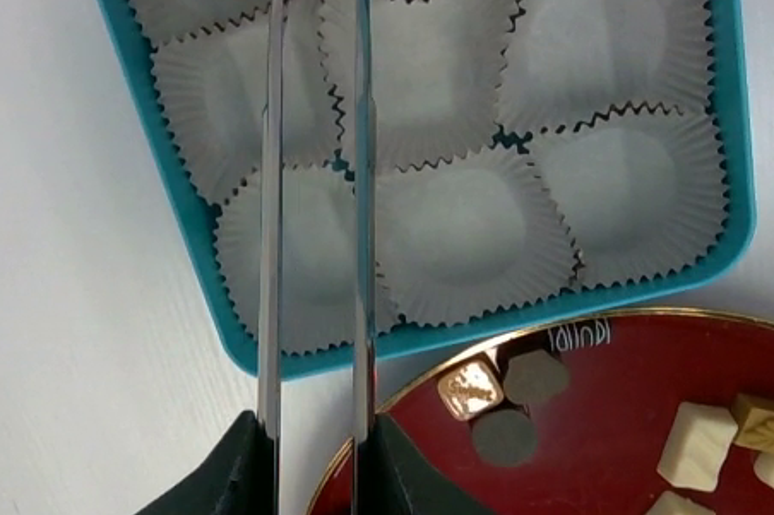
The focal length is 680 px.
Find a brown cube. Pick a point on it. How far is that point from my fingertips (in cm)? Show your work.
Where the fingertips would meet: at (315, 430), depth ≈ 14.9 cm
Brown cube: at (768, 421), depth ≈ 27.3 cm
Ahead = object depth - fingertip depth = 27.3 - 14.9 = 12.4 cm
Right of the fingertips ≈ 18.3 cm
Down from the fingertips ≈ 1.2 cm
Straight-line distance = √(ahead² + right² + down²) = √(12.4² + 18.3² + 1.2²) = 22.1 cm
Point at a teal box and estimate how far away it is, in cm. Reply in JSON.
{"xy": [406, 339], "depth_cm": 24.5}
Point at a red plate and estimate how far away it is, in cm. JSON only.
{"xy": [634, 361], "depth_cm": 28.3}
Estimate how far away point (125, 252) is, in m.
0.297
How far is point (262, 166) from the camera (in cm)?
25.2
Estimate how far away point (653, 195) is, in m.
0.257
